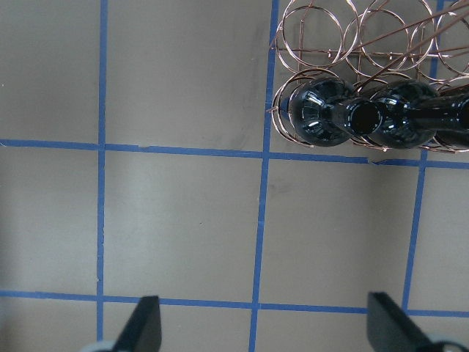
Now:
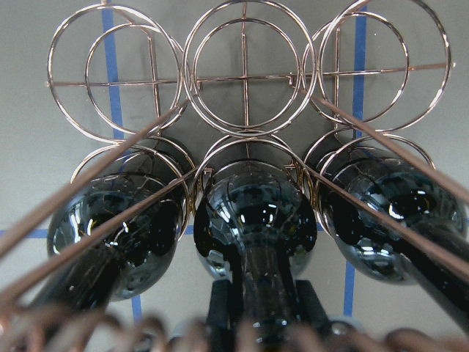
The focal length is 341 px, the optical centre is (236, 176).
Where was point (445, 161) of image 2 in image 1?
out of view
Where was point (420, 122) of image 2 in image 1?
out of view
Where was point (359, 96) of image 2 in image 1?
[434, 71]
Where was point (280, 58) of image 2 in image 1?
[384, 42]
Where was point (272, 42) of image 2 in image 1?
[380, 32]
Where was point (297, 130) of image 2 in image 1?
hidden
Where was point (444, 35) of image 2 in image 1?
out of view
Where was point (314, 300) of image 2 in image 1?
on the gripper
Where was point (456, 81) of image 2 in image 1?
out of view
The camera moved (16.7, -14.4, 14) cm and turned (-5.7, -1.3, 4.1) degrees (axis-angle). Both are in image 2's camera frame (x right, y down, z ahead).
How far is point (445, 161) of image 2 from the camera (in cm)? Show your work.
Same point in image 1: out of view, so can't triangulate
Depth ≈ 34.6 cm
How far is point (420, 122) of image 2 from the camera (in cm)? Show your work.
Same point in image 1: out of view, so can't triangulate
Depth ≈ 33.8 cm
